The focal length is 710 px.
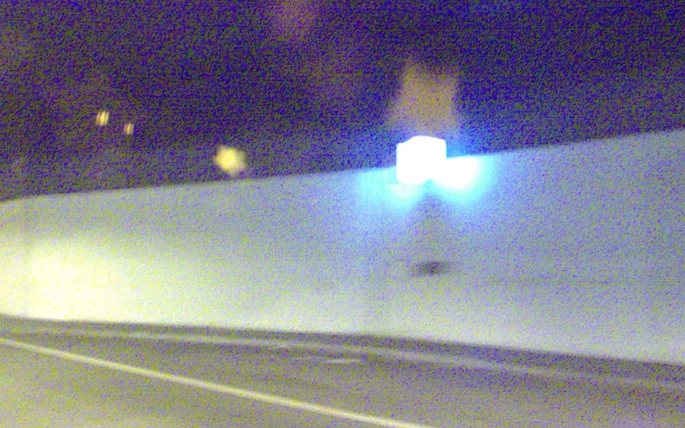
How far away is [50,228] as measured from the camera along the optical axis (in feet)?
56.6

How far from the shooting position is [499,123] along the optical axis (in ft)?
33.3

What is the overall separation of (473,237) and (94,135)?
378 inches

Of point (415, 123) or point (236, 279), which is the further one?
point (236, 279)

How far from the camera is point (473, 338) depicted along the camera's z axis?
10172 millimetres

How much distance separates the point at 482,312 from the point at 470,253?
2.87 ft

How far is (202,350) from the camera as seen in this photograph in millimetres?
11062

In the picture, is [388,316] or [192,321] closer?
[388,316]

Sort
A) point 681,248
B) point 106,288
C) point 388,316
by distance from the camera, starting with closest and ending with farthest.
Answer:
point 681,248, point 388,316, point 106,288

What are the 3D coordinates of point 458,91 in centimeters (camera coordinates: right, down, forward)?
(178, -182, 1077)

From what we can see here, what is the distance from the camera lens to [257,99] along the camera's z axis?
13.7 meters

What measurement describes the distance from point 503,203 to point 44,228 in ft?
38.1

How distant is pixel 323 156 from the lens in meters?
12.8

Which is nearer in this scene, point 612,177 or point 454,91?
point 612,177

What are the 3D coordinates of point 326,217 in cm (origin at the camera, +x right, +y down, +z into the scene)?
(-24, 6, 1264)

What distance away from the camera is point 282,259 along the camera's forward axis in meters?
13.2

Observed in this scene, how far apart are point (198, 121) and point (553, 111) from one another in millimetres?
7673

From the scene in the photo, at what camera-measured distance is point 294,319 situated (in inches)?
510

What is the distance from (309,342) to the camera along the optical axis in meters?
11.5

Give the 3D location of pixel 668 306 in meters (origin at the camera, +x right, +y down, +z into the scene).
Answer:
(3.94, 1.08, 8.08)

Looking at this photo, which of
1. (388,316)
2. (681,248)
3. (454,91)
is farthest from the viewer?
(388,316)

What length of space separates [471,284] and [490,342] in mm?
958

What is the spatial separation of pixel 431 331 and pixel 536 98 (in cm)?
386
